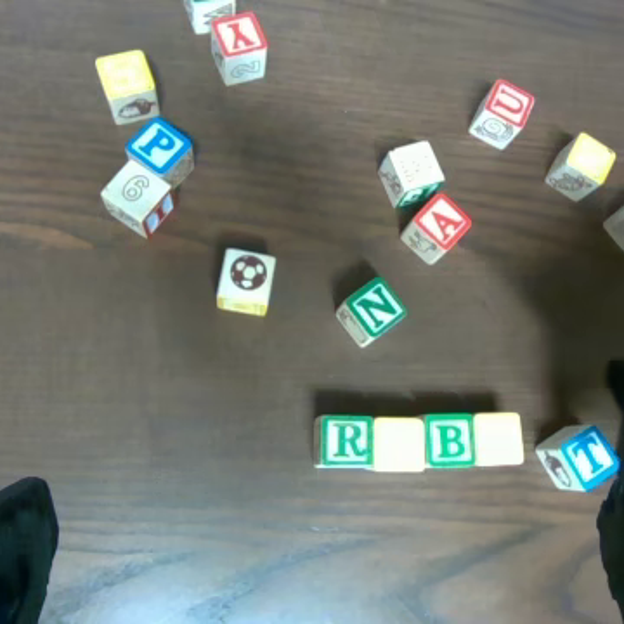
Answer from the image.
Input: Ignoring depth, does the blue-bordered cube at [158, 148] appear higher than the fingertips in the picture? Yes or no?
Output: Yes.
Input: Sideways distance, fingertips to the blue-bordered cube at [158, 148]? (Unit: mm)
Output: 99 mm left.
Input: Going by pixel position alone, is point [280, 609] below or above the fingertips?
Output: Below.
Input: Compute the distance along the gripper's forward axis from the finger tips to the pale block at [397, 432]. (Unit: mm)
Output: About 188 mm.
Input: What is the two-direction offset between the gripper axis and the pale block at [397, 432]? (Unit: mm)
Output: 44 mm right; 131 mm down.
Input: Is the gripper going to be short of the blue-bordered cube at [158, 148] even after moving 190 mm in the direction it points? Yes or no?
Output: Yes.
